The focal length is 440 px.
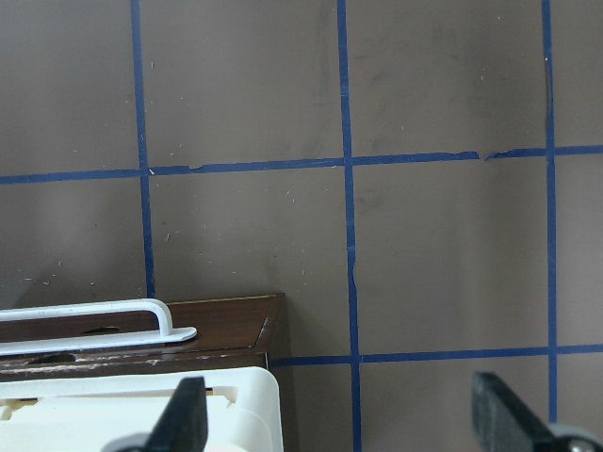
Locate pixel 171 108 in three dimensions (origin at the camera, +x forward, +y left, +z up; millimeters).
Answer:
(518, 155, 141)

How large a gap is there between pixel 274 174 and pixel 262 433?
33.0 cm

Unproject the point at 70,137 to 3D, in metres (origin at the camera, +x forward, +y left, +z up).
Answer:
(0.521, 0.278, 0.107)

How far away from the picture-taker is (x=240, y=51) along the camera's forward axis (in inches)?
20.17

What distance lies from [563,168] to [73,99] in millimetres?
587

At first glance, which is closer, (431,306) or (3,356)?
(3,356)

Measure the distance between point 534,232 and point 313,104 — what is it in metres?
0.304

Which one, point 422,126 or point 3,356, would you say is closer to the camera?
point 3,356

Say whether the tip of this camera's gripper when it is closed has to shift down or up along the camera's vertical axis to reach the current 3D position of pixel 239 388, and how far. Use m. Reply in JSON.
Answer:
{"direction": "down", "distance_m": 0.046}

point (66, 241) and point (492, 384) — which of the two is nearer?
point (492, 384)

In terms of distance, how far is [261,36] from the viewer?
51.1 centimetres

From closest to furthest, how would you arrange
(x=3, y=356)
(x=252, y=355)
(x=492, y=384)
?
(x=492, y=384)
(x=252, y=355)
(x=3, y=356)

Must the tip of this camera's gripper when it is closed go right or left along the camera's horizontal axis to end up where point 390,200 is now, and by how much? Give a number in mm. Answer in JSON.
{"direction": "right", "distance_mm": 92}

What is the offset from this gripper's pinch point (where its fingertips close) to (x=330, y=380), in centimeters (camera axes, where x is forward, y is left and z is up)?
(37.3, -2.1, -12.9)

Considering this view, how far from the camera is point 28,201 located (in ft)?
1.727

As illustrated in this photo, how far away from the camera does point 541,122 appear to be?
0.512 meters

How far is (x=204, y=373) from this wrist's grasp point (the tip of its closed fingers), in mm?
177

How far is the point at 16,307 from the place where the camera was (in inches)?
21.03

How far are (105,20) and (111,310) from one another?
1.170 feet

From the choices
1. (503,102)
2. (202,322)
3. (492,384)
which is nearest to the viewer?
(492,384)

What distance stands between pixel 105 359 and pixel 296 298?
0.244m

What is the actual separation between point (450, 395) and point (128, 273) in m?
0.418

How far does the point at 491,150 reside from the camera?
1.688ft

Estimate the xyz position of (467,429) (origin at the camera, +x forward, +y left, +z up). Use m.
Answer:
(0.535, -0.202, -0.248)

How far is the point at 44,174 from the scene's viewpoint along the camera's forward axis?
52.4 centimetres

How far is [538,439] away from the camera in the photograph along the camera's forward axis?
10.8 centimetres

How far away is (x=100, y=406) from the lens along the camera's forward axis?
27.4cm
